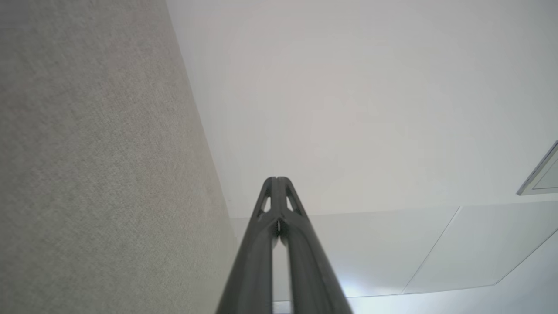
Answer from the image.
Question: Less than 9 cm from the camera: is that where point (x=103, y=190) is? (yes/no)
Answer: No

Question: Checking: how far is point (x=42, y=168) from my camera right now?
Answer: Estimated at 12 cm.

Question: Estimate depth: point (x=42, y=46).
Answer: Roughly 12 cm.

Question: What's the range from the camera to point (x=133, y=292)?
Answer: It's 18 cm away.

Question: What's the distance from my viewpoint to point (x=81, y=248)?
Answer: The depth is 14 cm.

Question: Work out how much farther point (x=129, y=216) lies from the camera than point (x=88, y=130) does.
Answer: 3 cm farther.

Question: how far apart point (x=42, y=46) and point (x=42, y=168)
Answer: Best guess: 7 cm.

